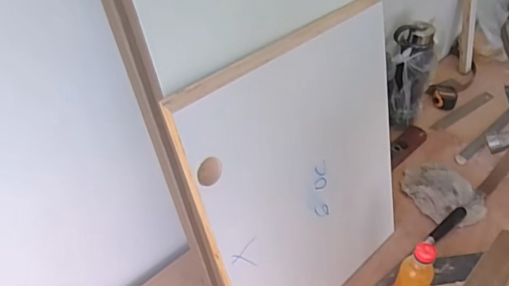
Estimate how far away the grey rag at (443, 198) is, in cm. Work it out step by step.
Endpoints: (410, 168), (474, 224)
True size ~ 18.4 cm
Size in pixels = sqrt((474 - 410)**2 + (224 - 168)**2) = 85 px
Focal length ~ 460 px
Distance from the camera = focal length * true size / size in pixels = 460 * 18.4 / 85 = 99.6 cm
